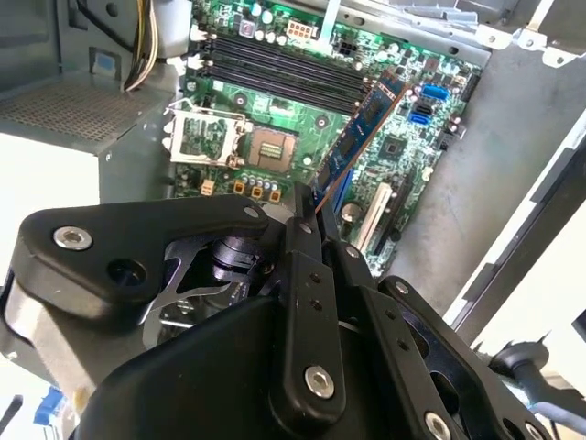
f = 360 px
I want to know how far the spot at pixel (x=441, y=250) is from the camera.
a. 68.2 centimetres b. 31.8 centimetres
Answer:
b. 31.8 centimetres
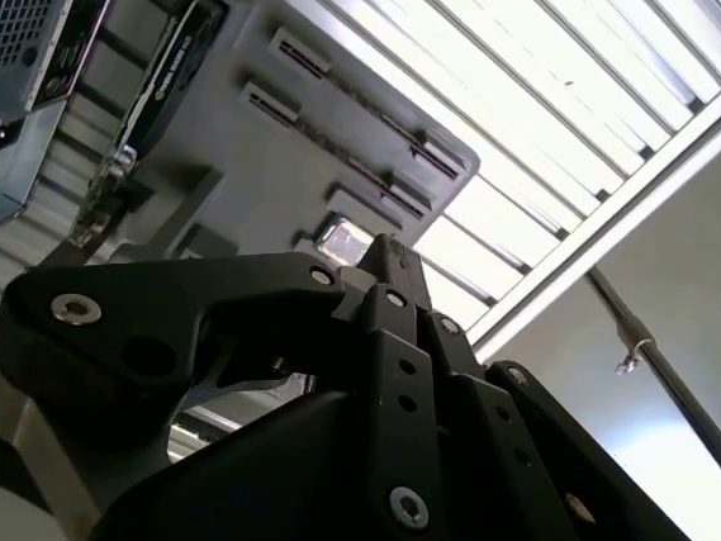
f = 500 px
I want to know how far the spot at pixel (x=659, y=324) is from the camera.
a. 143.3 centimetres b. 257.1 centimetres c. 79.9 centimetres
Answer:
a. 143.3 centimetres
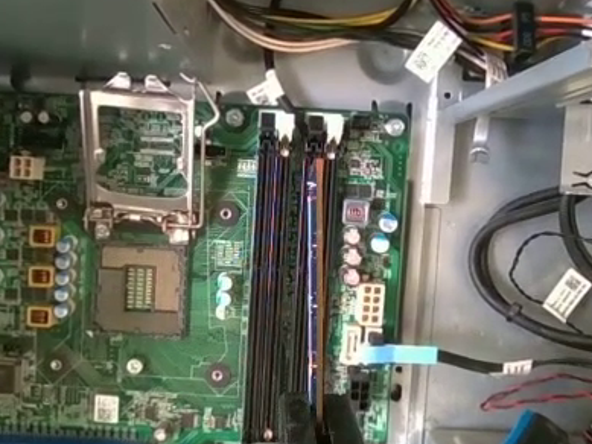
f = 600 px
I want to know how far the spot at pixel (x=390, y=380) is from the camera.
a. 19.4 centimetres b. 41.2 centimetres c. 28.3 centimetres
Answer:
c. 28.3 centimetres
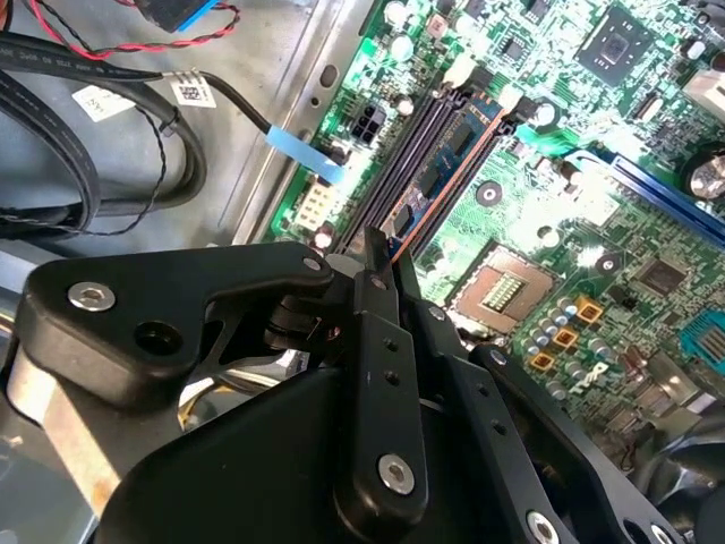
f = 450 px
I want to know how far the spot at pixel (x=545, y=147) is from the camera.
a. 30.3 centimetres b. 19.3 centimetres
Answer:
b. 19.3 centimetres
